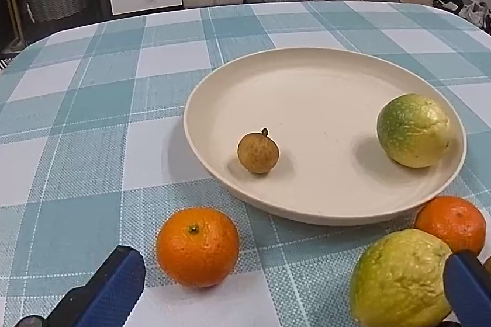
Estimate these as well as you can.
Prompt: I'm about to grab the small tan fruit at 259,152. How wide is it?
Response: 2.9 cm

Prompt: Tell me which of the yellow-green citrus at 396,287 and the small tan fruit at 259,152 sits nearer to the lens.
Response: the yellow-green citrus

